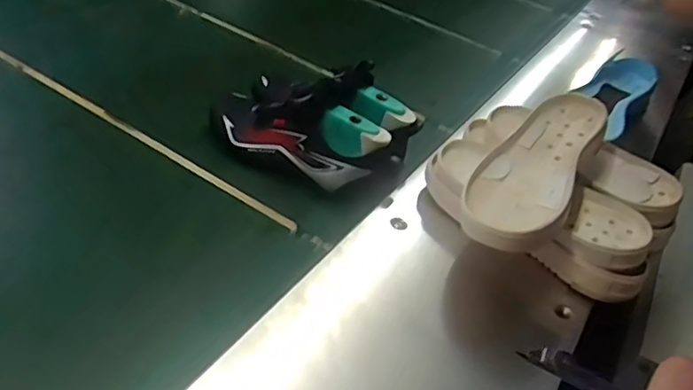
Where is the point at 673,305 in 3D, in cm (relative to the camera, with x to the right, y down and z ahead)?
(37.4, 12.6, 67.4)

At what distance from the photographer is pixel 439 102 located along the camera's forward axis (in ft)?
3.991

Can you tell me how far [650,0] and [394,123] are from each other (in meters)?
0.912

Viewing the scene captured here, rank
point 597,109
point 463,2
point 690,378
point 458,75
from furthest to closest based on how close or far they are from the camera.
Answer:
point 463,2, point 458,75, point 597,109, point 690,378

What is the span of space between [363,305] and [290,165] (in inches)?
8.41

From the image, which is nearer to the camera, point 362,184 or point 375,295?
point 375,295

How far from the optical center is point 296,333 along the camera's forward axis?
0.483 metres

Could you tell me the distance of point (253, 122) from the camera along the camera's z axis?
69.9cm

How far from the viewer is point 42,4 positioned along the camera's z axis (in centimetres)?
88.9

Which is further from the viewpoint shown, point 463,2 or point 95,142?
point 463,2

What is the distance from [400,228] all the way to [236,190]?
18.8 centimetres

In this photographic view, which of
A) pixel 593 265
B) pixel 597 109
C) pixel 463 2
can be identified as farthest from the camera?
pixel 463 2

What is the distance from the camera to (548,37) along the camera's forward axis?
4.122 ft

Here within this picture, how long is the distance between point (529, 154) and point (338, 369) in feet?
0.987

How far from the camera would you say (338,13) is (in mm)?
1092

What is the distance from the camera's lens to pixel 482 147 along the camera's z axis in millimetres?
667

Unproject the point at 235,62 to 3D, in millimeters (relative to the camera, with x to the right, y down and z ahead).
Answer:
(-156, -185, 824)

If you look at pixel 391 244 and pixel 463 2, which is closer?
pixel 391 244

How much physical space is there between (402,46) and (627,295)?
2.277ft

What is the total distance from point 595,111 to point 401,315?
31.8 cm

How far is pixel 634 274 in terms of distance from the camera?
54.6 cm

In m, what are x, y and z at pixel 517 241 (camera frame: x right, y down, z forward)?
(0.149, 0.040, 0.513)

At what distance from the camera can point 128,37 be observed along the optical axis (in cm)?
82.6
